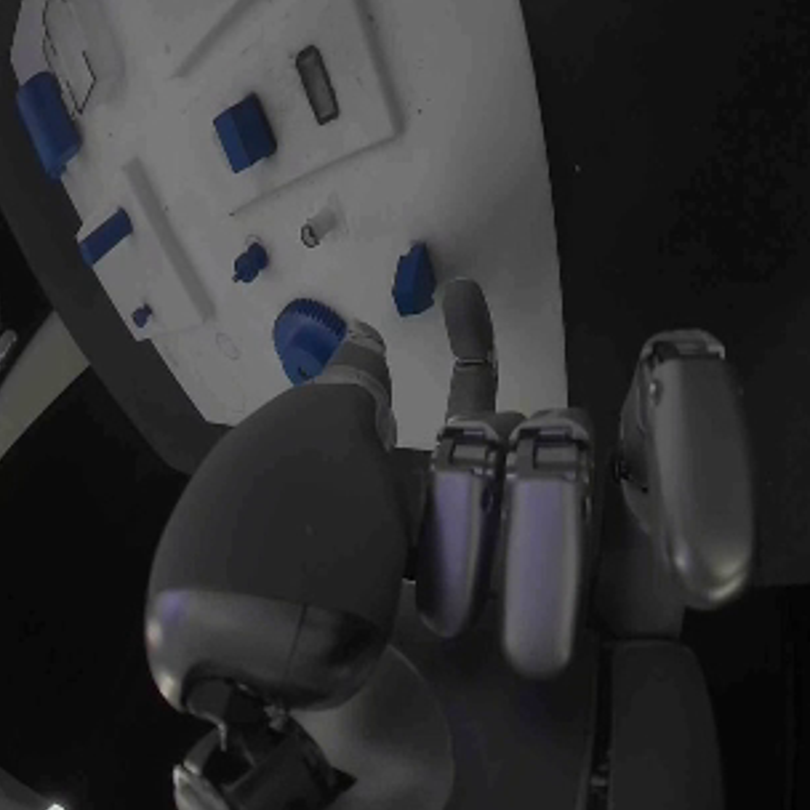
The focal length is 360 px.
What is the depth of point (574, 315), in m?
0.153
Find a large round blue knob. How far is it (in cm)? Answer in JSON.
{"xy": [307, 334], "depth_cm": 20.3}
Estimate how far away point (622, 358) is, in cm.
15.5
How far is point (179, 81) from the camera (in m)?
0.142
